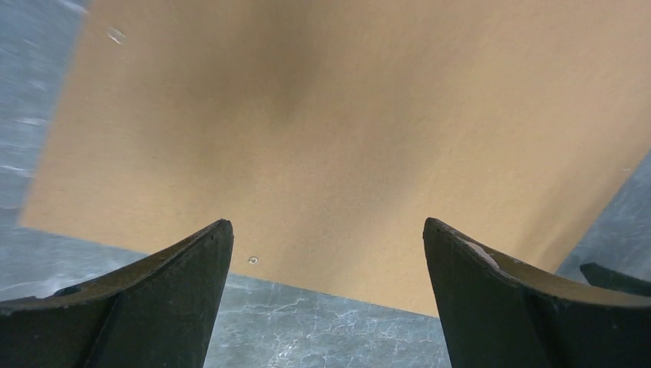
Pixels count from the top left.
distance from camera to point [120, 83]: 0.146 meters
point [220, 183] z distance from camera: 0.179 meters
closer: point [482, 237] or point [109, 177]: point [109, 177]
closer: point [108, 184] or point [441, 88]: point [108, 184]
